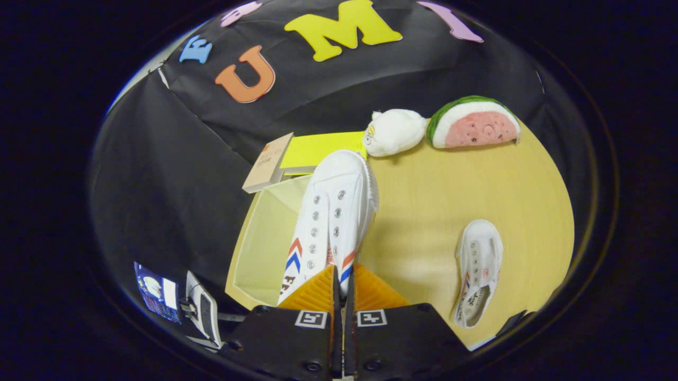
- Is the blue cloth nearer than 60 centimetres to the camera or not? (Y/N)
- No blue cloth in view, so I can't say.
- Point to a watermelon-slice plush, then give the depth in cm.
- (473, 123), 30.1 centimetres
- Where in the image do you see a white plush toy, and how far from the camera (in cm)?
- (394, 132), 40.7 centimetres
